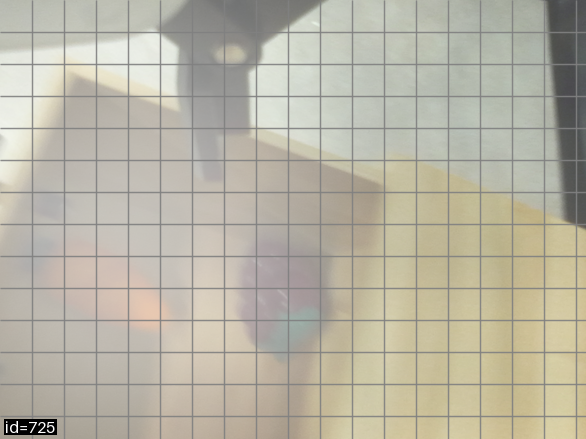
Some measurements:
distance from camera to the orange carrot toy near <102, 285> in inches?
Its depth is about 12.0 inches.

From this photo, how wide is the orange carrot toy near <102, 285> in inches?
About 1.4 inches.

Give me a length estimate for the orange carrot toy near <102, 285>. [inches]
It comes to about 3.0 inches.

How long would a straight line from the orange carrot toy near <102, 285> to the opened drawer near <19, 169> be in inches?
That's roughly 4.9 inches.

